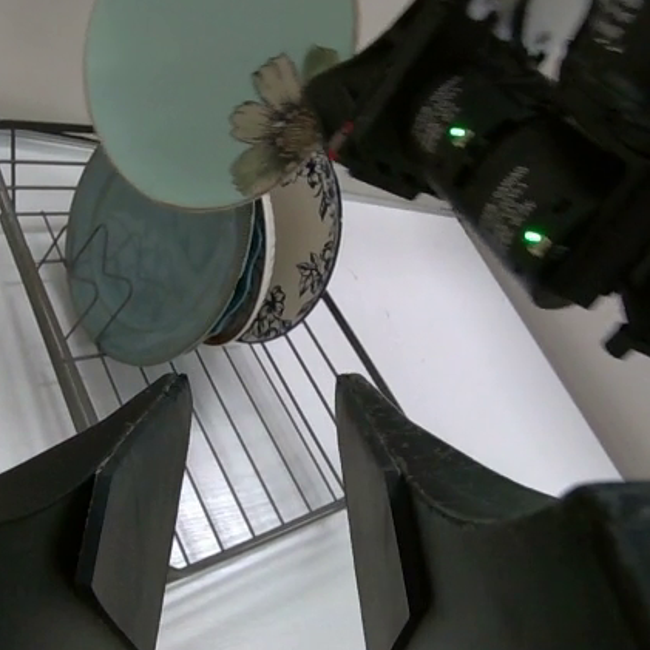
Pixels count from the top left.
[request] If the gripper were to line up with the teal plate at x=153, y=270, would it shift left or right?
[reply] left
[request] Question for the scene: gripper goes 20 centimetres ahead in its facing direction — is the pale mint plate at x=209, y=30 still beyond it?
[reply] yes
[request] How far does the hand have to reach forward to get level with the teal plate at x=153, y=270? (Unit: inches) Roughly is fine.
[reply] 10 inches
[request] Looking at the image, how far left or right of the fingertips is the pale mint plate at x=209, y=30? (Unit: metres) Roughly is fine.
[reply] 0.04 metres to the left
